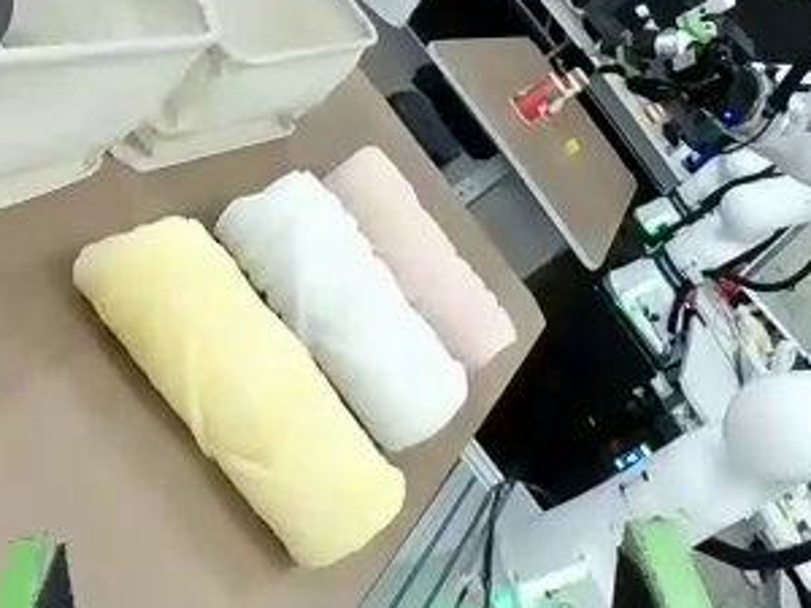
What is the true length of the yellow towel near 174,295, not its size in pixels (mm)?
213 millimeters
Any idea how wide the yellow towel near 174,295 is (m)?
0.08 meters
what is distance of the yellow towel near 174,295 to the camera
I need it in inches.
21 inches
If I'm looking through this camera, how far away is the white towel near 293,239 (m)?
0.67 meters
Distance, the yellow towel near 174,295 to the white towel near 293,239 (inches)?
6 inches
